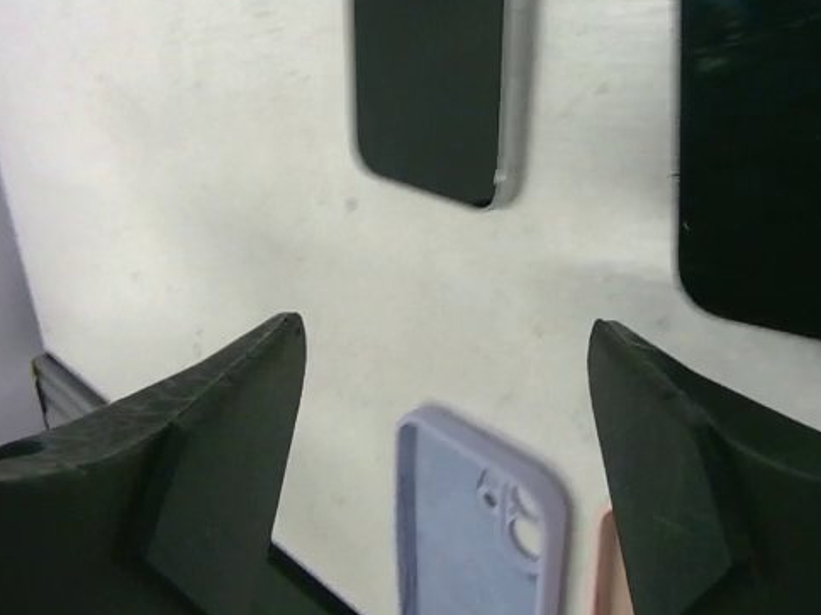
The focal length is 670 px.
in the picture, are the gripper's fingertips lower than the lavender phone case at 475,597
No.

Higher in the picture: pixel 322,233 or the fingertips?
Pixel 322,233.

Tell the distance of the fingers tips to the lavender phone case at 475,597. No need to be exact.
Approximately 17 cm.

